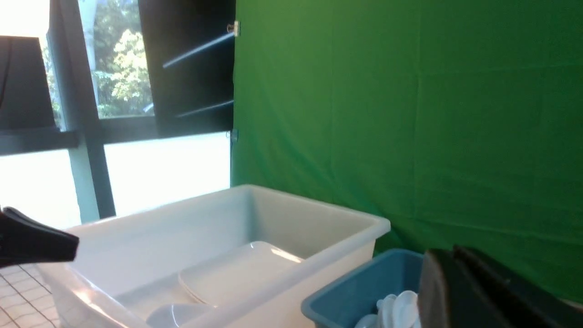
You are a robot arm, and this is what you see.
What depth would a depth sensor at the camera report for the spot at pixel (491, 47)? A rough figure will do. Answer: 60 cm.
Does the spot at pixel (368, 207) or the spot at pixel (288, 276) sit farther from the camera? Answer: The spot at pixel (368, 207).
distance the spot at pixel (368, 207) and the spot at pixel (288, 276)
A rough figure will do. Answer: 29 cm.
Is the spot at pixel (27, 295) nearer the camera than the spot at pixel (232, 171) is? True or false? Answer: True.
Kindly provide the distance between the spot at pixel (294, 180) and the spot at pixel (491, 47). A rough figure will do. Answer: 48 cm.
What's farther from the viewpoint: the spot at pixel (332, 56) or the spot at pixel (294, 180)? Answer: The spot at pixel (294, 180).
